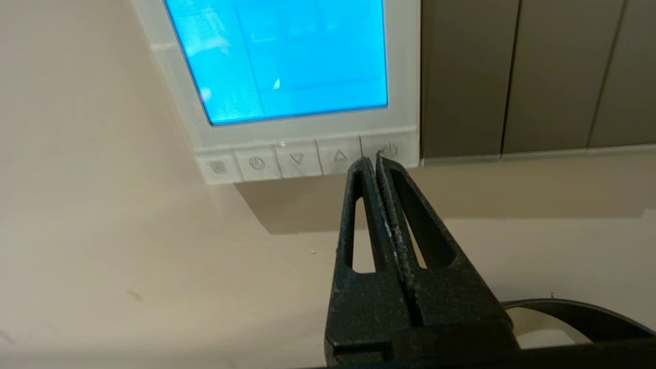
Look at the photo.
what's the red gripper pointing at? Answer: the gripper is actually black, and it's pointing at the buttons on the panel.
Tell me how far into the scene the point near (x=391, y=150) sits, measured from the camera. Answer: 11.8cm or so.
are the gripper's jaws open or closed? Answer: they're closed, or very nearly so, with the tips together.
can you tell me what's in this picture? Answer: a black gripper is reaching toward a row of buttons on a white wall-mounted control panel with a bright blue screen, next to some grey-brown paneling.
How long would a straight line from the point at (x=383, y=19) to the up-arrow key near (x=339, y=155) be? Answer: That's roughly 4.7cm.
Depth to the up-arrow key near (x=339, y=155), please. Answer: Around 12.2cm.
